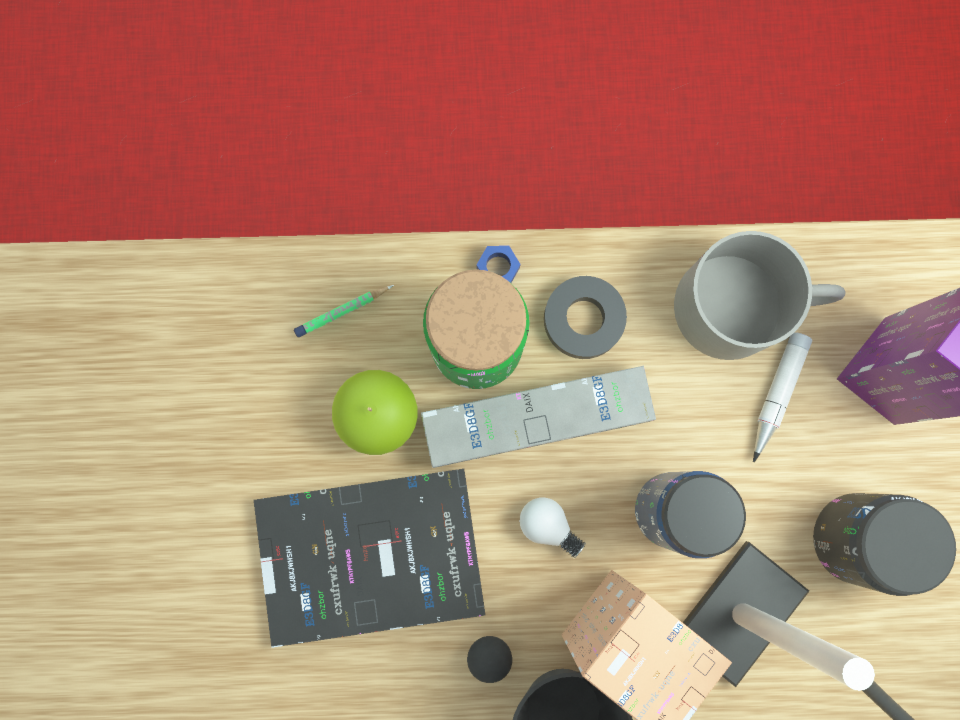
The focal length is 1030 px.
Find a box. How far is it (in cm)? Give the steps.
Location: (642, 653)
Opposite edges: (608, 696), (673, 616)
Size in the image = √((673 - 608)² + (696 - 616)²) = 103 px
Physical size ≈ 6.6 cm
Depth = focal length × physical size / size in the image = 1030 × 6.6 / 103 = 66.0 cm
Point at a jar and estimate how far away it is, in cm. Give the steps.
Location: (885, 543)
Opposite edges: (882, 592), (886, 494)
Size in the image = √((886 - 882)² + (592 - 494)²) = 98 px
Physical size ≈ 7.2 cm
Depth = focal length × physical size / size in the image = 1030 × 7.2 / 98 = 75.7 cm
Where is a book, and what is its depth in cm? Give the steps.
Location: (368, 558)
Opposite edges: (262, 573), (474, 542)
Size in the image = √((474 - 262)² + (573 - 542)²) = 214 px
Physical size ≈ 17.5 cm
Depth = focal length × physical size / size in the image = 1030 × 17.5 / 214 = 84.2 cm
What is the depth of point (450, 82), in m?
1.676
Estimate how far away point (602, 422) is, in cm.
83.4
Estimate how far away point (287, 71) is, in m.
1.678
